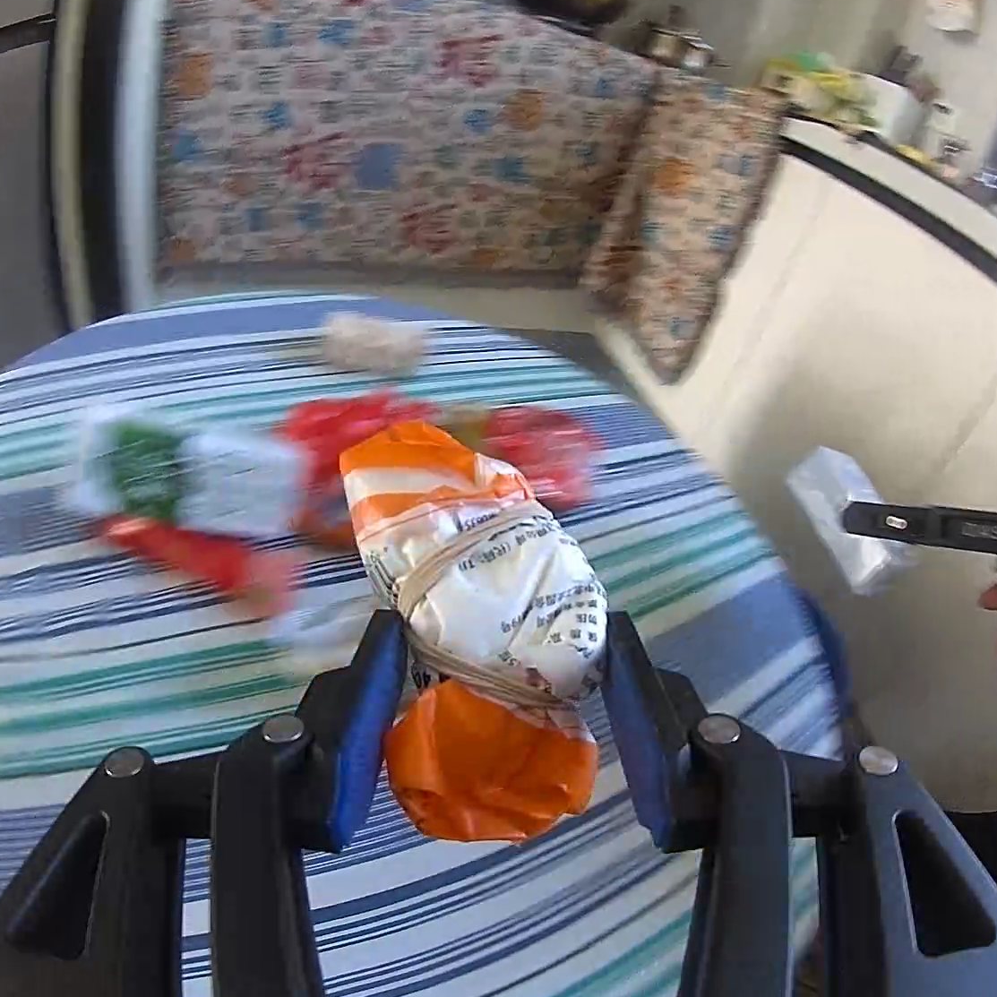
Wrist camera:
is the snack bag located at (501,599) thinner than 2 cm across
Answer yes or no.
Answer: no
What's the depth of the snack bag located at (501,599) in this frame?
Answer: 11.1 cm
